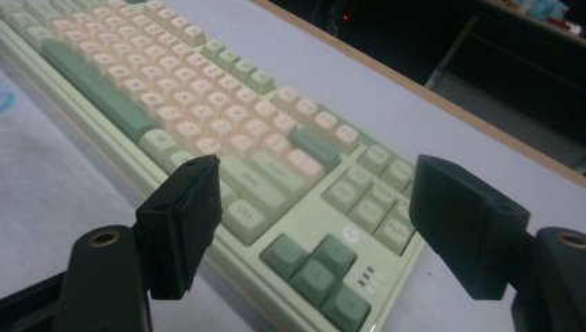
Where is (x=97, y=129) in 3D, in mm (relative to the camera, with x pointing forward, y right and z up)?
(183, -120, 22)

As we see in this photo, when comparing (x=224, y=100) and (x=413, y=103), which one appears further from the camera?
(x=413, y=103)

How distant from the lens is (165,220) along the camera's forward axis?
6.6 cm

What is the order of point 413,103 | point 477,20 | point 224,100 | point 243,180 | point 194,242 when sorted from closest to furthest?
point 194,242 < point 243,180 < point 224,100 < point 413,103 < point 477,20

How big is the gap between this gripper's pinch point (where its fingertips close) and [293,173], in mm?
75

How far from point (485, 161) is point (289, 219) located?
10.65 inches

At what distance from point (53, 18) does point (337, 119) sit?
24.2 centimetres

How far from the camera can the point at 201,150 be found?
181 millimetres

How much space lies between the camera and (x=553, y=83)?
1232mm

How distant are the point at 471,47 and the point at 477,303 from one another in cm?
148.1

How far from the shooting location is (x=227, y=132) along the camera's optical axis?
0.20 m

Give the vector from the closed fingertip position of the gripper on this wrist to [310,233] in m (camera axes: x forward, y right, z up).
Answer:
(0.056, 0.001, -0.031)

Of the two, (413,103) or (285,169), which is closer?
(285,169)

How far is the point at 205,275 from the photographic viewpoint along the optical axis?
0.521ft

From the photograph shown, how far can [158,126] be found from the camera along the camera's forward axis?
7.56 inches

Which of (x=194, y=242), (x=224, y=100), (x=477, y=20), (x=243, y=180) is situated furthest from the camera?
(x=477, y=20)

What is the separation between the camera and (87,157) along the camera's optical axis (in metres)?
0.19

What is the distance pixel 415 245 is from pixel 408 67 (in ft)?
5.13

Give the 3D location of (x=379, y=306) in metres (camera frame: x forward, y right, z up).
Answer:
(0.149, 0.043, -0.070)

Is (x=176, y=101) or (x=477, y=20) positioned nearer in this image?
(x=176, y=101)

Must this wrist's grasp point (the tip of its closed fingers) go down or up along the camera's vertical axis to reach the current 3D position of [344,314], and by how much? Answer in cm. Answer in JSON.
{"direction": "down", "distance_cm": 6.1}

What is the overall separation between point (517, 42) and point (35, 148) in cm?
161.1

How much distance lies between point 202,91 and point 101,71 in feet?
0.24

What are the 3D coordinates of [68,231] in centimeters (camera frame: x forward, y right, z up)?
(15.4, -11.6, -3.4)

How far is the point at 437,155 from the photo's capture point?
0.31 meters

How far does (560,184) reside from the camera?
1.128 ft

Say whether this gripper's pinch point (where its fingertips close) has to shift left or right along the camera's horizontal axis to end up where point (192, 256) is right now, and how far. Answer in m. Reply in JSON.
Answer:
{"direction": "left", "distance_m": 0.034}
